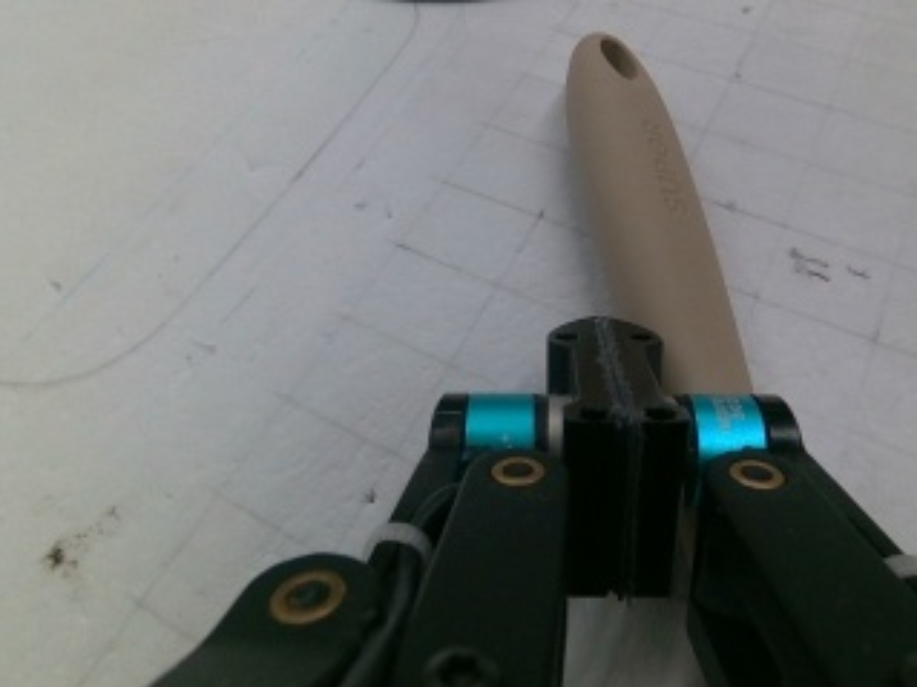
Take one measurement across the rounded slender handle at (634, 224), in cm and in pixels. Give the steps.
True size ≈ 1.9 cm
Edges: (597, 237), (698, 204)
Size in the image = √((698 − 597)² + (237 − 204)²) = 106 px
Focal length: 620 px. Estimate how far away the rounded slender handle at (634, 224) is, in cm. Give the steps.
Distance from the camera = focal length × true size ÷ size in the image = 620 × 1.9 ÷ 106 = 11.1 cm
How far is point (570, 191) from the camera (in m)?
0.139
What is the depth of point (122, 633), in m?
0.097
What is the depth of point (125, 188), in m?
0.144
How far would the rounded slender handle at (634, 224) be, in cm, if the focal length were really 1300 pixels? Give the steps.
Distance from the camera = focal length × true size ÷ size in the image = 1300 × 1.9 ÷ 106 = 23.3 cm
